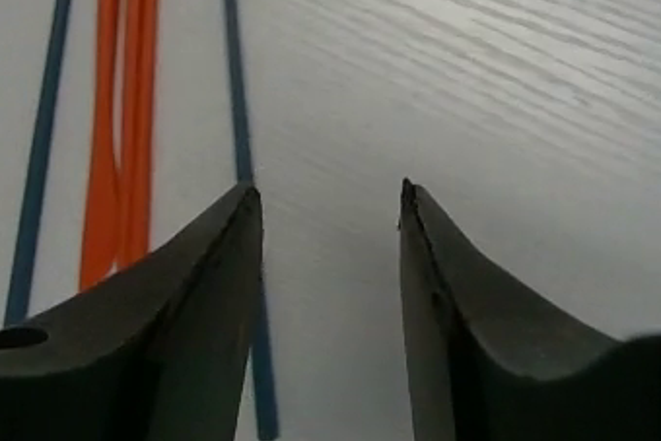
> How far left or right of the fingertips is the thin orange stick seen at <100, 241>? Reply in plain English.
Best guess: 9.3cm to the left.
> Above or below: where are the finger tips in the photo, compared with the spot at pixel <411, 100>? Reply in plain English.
In the photo, the finger tips are below the spot at pixel <411, 100>.
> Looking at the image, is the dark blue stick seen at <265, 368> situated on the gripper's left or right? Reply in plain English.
Confirmed: left.
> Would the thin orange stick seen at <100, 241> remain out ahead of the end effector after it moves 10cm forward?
No.
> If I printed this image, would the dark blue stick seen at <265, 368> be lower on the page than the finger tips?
Yes.
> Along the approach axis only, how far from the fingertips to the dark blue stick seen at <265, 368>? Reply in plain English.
Estimated 2.3cm.
